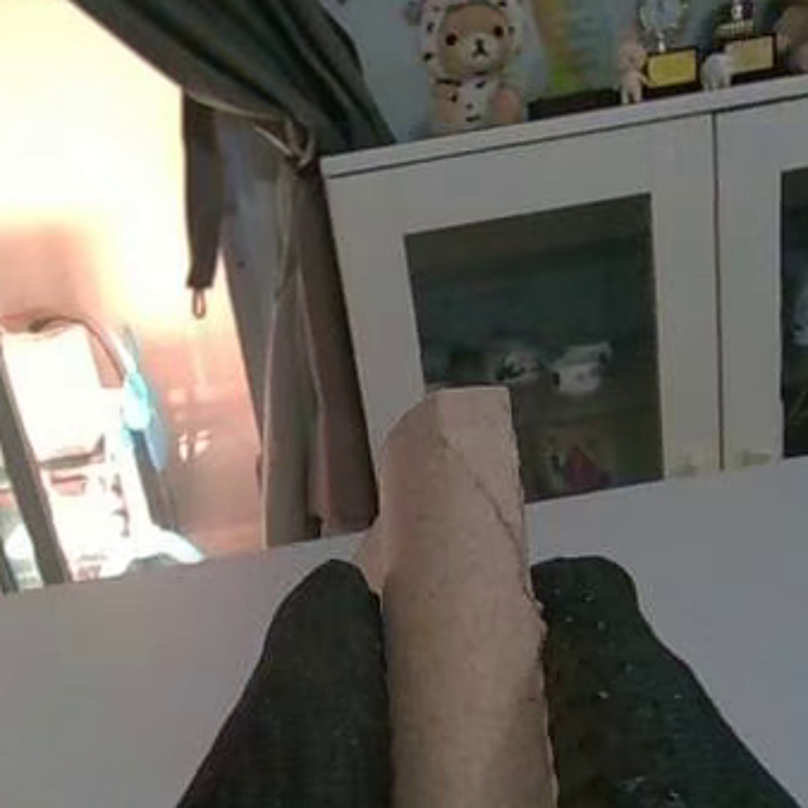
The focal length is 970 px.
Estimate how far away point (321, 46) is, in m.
1.006
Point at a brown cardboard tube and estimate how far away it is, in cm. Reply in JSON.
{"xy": [460, 758], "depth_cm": 7.3}
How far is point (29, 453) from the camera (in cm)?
126.7
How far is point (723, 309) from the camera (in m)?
0.901
